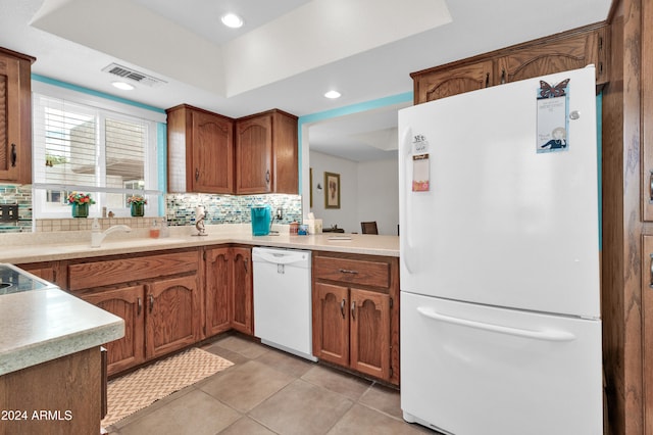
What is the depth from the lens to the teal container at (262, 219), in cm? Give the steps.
Edge pixels: (261, 205), (261, 236)
Real span across the view: about 28.9 cm
Span in pixels = 236 - 205 = 31 px
Focal length: about 310 px
Depth = focal length * real span / span in pixels = 310 * 28.9 / 31 = 289.0 cm
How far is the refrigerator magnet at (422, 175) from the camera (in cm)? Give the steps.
Edge pixels: (420, 154), (420, 192)
Real span across the view: about 18.5 cm
Span in pixels = 192 - 154 = 38 px
Depth = focal length * real span / span in pixels = 310 * 18.5 / 38 = 150.9 cm
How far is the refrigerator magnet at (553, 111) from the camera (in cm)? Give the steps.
Edge pixels: (545, 80), (545, 153)
Real span across the view: about 28.0 cm
Span in pixels = 153 - 80 = 73 px
Depth = focal length * real span / span in pixels = 310 * 28.0 / 73 = 118.9 cm
